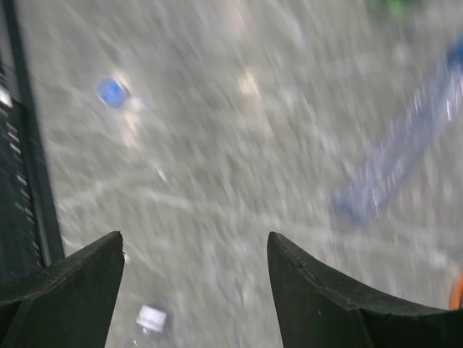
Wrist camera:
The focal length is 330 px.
1. In this photo, which way must the loose blue cap at (109, 91) travel vertically to reach the apparently uncapped bottle: up or down?
down
2. If the robot moves its gripper to the left, does the gripper head away from the loose blue cap at (109, 91)? Write 1 for yes and 0 for no.
0
3. As the picture shows it, must the apparently uncapped bottle be moved right or left so that it lines up with the unmoving gripper?
right
